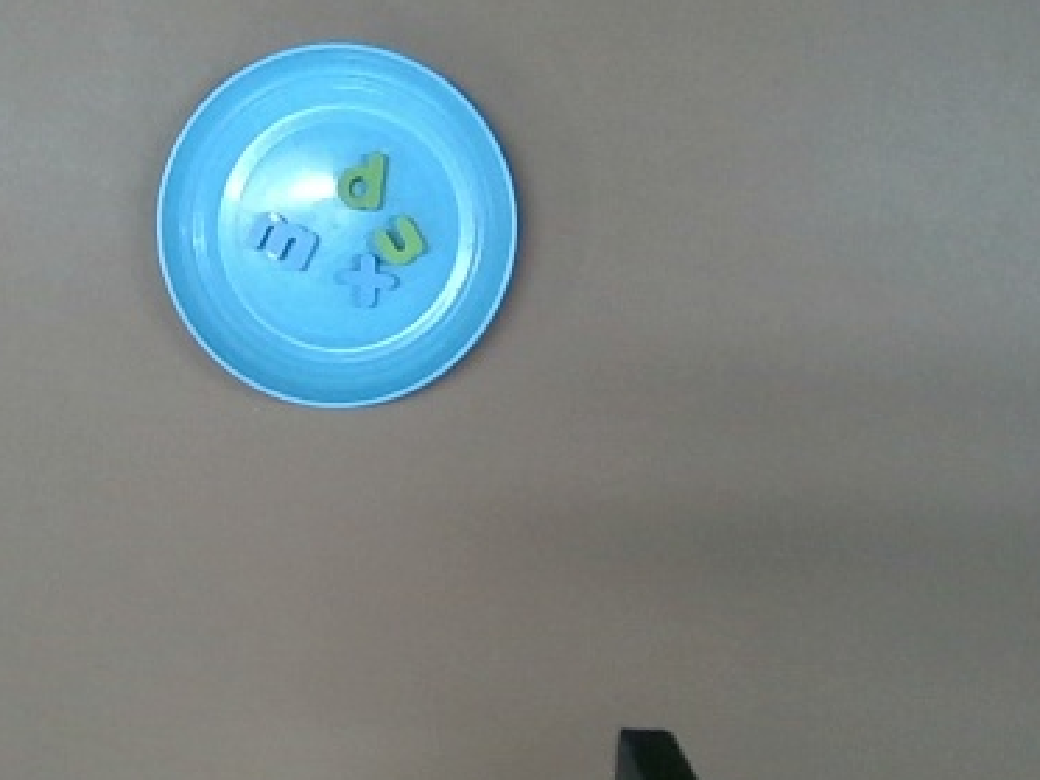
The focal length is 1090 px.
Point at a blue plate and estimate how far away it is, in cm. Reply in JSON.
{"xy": [339, 202], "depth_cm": 61.2}
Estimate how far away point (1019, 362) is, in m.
0.61
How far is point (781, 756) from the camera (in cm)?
64.5
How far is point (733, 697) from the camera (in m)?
0.64
